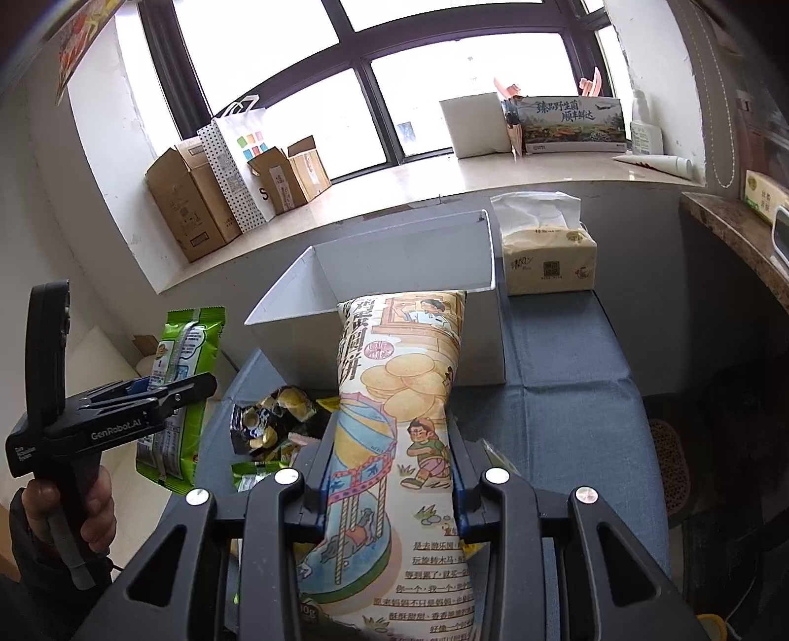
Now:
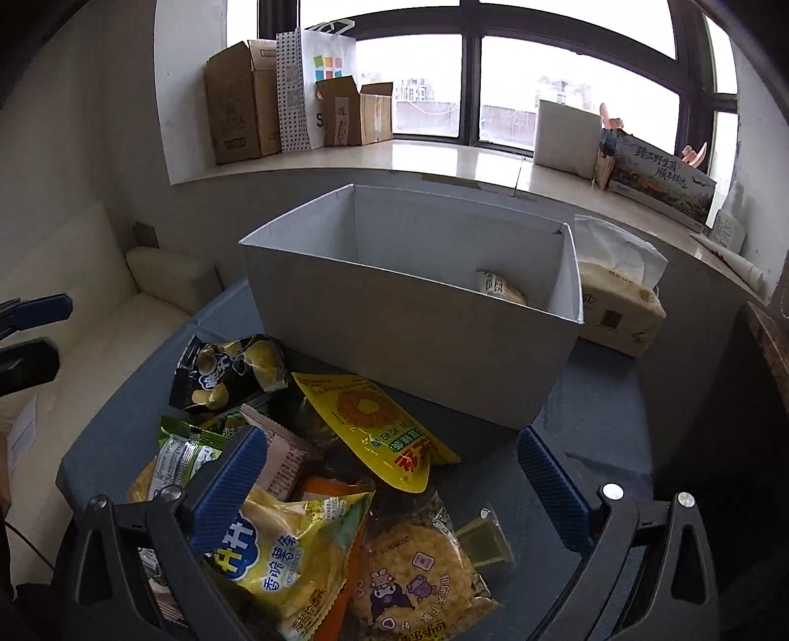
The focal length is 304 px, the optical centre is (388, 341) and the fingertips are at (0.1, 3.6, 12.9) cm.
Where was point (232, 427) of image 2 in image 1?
[286, 453]
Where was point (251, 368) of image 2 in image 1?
[286, 409]
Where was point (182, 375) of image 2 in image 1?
[236, 433]
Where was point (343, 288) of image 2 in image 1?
[332, 329]
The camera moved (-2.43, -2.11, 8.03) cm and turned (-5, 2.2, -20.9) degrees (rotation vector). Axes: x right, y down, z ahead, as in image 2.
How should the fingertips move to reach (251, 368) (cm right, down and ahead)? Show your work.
In image 1: (286, 409)
Lens distortion: small
Without the rotation = (286, 409) rotated by (5, -2.2, 20.9) degrees = (261, 340)
Parallax in y = 340 - 368 = -28 px
Pixels from centre = 340 - 341 = -1 px
Depth = (focal length * move down - pixels from centre * move ahead) / parallax = (304 * (-2.11) - (-1) * 8.03) / (-28) = (-641.44 - (-8.03)) / (-28) = -633.41 / (-28) = 22.6 cm
Right of the camera ~ -11.1 cm
Down from the camera ~ 2.2 cm
Offset = (right, down, depth) - fingertips = (-11.1, 2.2, 22.6) - (0.1, 3.6, 12.9) = (-11.2, -1.4, 9.7) cm
If I closed now, would that point be between the fingertips? no
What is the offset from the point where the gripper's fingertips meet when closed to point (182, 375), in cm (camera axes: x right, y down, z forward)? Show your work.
In image 1: (236, 433)
Lens distortion: noticeable, but triangulation still works here
Without the rotation = (236, 433) rotated by (5, -2.2, 20.9) degrees = (205, 345)
Parallax in y = 345 - 375 = -30 px
Pixels from centre = 345 - 341 = 4 px
Depth = (focal length * move down - pixels from centre * move ahead) / parallax = (304 * (-2.11) - 4 * 8.03) / (-30) = (-641.44 - 32.12) / (-30) = -673.56 / (-30) = 22.5 cm
Right of the camera ~ -18.4 cm
Down from the camera ~ 3.0 cm
Offset = (right, down, depth) - fingertips = (-18.4, 3.0, 22.5) - (0.1, 3.6, 12.9) = (-18.5, -0.6, 9.6) cm
If I closed now, would that point be between the fingertips? no
